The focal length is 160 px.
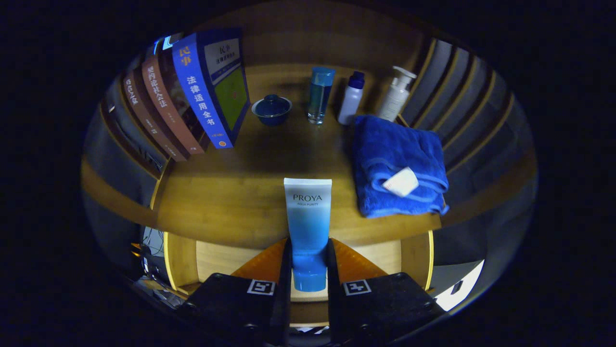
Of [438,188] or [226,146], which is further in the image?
[226,146]

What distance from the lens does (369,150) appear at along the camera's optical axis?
0.637ft

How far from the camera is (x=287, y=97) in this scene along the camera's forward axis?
32.1 centimetres

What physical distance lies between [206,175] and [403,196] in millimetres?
308

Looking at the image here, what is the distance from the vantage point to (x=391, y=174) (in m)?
0.180

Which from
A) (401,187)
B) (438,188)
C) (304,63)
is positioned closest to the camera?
(401,187)

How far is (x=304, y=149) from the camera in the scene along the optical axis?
0.277 m

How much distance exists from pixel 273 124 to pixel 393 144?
222mm

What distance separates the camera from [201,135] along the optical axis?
9.08 inches

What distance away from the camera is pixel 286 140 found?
283 millimetres

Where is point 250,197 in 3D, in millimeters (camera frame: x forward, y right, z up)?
(223, -93, -30)

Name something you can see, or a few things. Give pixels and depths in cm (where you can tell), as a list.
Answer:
- open drawer (225, 257): 27.2 cm
- tall blue glass bottle (319, 94)
- small white bottle (351, 98): 24.6 cm
- dark lidded bowl (272, 110): 24.8 cm
- countertop stand leaning books (192, 96): 13.4 cm
- folded blue towel (399, 166): 18.7 cm

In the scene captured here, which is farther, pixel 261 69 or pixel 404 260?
pixel 404 260

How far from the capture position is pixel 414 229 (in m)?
0.215

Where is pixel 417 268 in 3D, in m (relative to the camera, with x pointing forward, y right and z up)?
(0.228, 0.227, -0.220)

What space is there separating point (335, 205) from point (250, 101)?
13.15 inches

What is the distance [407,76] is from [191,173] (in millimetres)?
439

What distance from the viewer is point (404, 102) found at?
23.8cm
